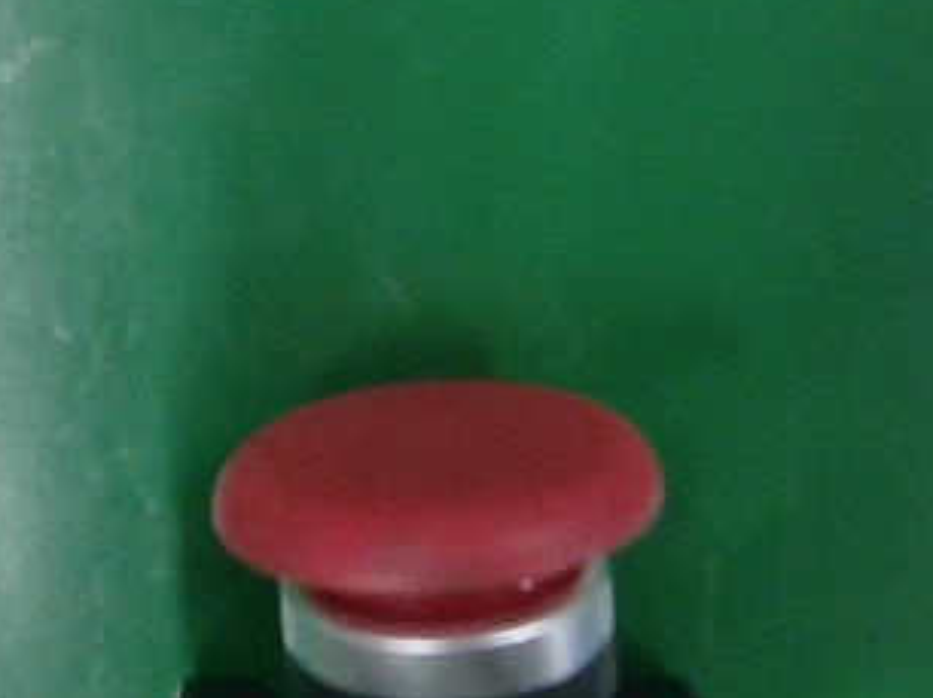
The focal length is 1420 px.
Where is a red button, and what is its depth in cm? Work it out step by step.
Pixel: (440, 504)
Endpoints: (214, 504), (660, 504)
Span in the image = 660 - 214 = 446 px
Actual span ≈ 4.1 cm
Distance = focal length · actual span / span in the image = 1420 · 4.1 / 446 = 13.1 cm
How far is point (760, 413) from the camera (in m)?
0.15
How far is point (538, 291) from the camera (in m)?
0.15
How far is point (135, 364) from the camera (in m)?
0.15
